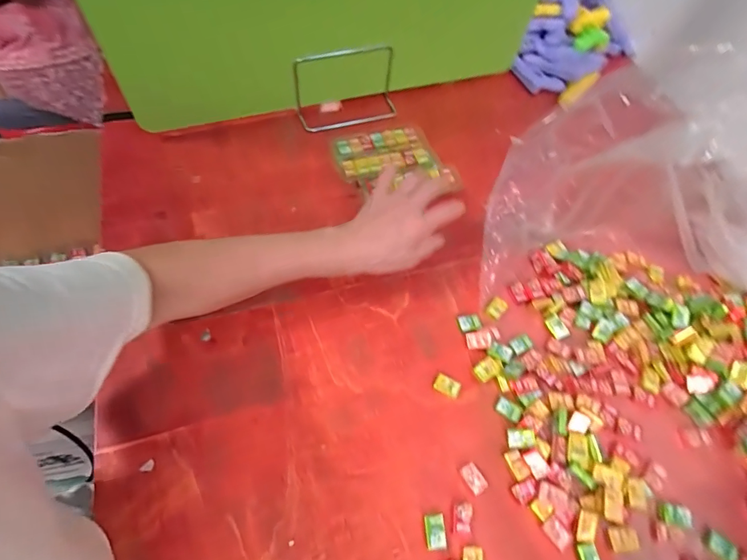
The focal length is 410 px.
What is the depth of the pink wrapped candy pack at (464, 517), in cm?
37.5
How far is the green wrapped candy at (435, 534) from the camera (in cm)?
36.8
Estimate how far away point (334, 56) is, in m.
0.569
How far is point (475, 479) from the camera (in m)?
0.391
